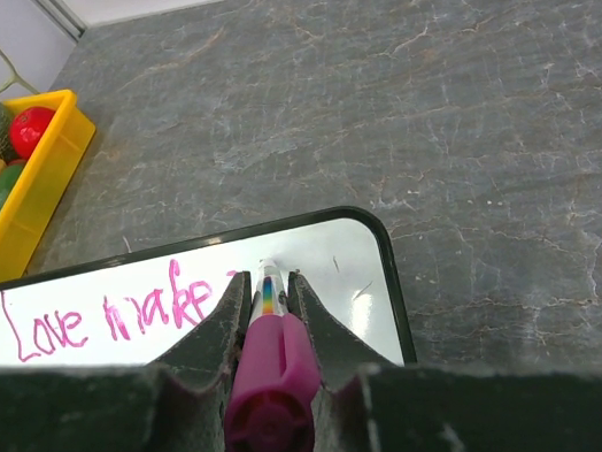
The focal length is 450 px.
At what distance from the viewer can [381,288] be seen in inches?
8.26

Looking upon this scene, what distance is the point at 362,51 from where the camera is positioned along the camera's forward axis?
464 mm

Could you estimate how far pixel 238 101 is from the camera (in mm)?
508

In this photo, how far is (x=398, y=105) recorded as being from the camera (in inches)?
16.26

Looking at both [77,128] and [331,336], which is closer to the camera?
[331,336]

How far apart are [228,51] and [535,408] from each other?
589 mm

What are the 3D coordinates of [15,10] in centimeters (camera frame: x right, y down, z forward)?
(-48.3, -36.4, 73.1)

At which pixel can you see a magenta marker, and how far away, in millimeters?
[270, 380], 73 millimeters

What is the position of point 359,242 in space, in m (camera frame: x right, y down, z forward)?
(0.027, 0.007, 0.210)

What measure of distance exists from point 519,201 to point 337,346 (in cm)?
28.4

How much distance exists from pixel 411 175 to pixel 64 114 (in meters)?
0.436

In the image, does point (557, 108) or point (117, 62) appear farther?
point (117, 62)

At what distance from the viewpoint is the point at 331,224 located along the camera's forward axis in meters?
0.212

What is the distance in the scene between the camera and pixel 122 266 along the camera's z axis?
0.250m

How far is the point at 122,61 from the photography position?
0.666 metres

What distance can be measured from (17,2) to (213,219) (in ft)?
2.022

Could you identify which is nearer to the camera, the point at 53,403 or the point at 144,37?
the point at 53,403

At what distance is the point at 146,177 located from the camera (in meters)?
0.513
